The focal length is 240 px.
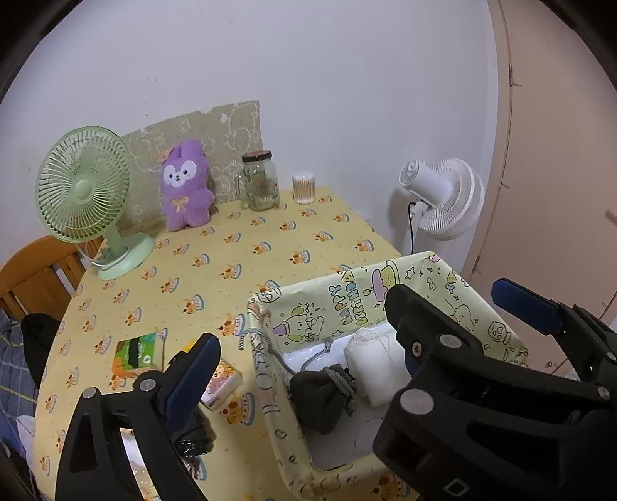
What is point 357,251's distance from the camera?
0.412 metres

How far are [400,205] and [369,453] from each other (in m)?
0.862

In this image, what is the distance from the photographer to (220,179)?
595mm

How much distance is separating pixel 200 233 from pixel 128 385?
375mm

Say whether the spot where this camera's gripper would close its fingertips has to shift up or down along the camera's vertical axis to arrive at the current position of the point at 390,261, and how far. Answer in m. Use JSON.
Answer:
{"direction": "up", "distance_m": 0.043}

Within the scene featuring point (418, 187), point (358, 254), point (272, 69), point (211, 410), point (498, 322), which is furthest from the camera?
point (418, 187)

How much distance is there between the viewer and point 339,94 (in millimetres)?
552

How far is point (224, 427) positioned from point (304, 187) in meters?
0.528

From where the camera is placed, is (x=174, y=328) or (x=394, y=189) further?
(x=394, y=189)

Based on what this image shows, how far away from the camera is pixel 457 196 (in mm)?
599

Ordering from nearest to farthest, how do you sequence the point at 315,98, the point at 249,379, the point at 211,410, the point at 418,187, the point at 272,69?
the point at 211,410, the point at 249,379, the point at 272,69, the point at 315,98, the point at 418,187

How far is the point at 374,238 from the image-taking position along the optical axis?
44.3cm

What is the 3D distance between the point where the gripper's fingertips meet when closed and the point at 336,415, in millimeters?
99

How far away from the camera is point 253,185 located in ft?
1.733

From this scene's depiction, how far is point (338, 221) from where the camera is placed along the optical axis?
0.503m

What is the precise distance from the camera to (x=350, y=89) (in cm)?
54.8

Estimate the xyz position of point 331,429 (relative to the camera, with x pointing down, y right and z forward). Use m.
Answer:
(0.136, 0.017, 0.169)

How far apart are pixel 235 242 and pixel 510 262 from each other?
1.208m

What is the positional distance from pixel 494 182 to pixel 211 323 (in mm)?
1265

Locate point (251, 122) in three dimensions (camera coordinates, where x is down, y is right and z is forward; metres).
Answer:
(-0.394, -0.161, 0.533)

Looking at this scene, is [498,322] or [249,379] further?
[249,379]

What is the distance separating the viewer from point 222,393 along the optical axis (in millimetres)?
205

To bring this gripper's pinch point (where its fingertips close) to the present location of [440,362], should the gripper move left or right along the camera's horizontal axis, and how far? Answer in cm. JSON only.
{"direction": "right", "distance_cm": 3.6}

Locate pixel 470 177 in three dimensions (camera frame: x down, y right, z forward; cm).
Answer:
(-28.0, 47.8, 56.0)

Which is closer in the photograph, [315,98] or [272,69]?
[272,69]

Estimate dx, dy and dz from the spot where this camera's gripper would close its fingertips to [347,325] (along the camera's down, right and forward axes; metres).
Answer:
(0.023, 0.038, 0.112)

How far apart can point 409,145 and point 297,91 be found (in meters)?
0.437
